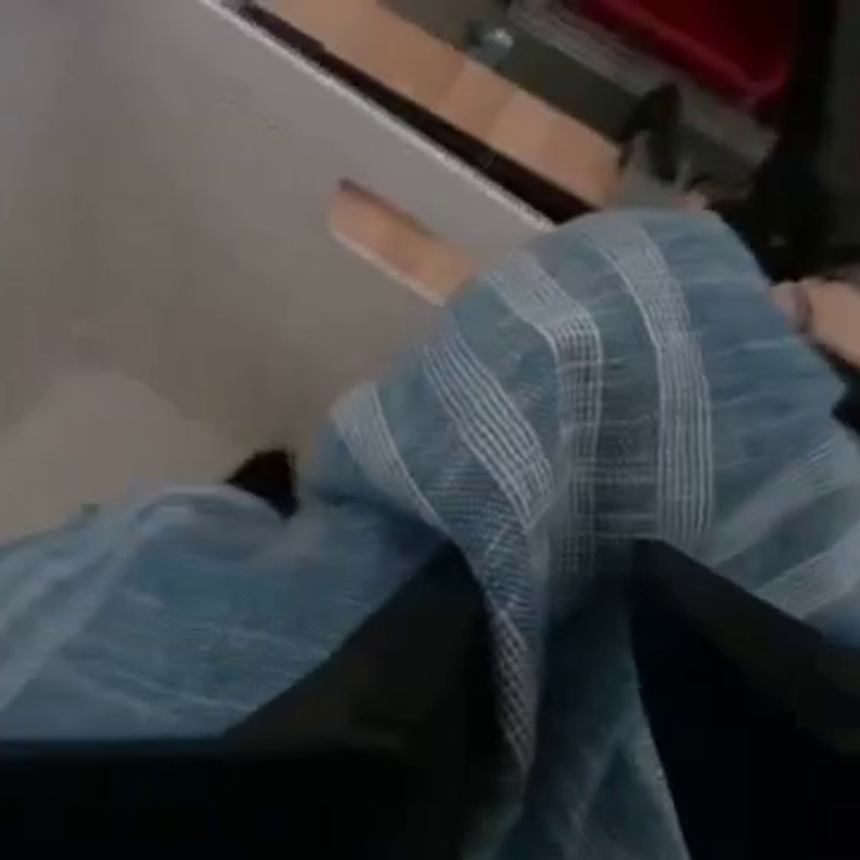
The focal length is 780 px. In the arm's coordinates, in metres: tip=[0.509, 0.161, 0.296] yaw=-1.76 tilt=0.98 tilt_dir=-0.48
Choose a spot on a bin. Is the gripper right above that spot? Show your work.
Bin: pixel (56, 306)
Where the gripper would land: (268, 810)
Error right in the image ≈ -0.127 m
Error up in the image ≈ 0.185 m
Image right, in the arm's axes = (cos(yaw), sin(yaw)) = (cos(-1.76), sin(-1.76)) = (-0.188, -0.982)
Image up, in the arm's axes = (-sin(yaw), cos(yaw)) = (0.982, -0.188)
Move = error right × image right + error up × image up = -0.127 × (-0.188, -0.982) + 0.185 × (0.982, -0.188) = (0.206, 0.090) m
Target = tip + move = (0.509, 0.161) + (0.206, 0.090) = (0.715, 0.251) m
Length of the move = √(0.206² + 0.090²) = 0.225 m
Lined up (within 0.02 m)? 0.225 ≥ 0.02, so no
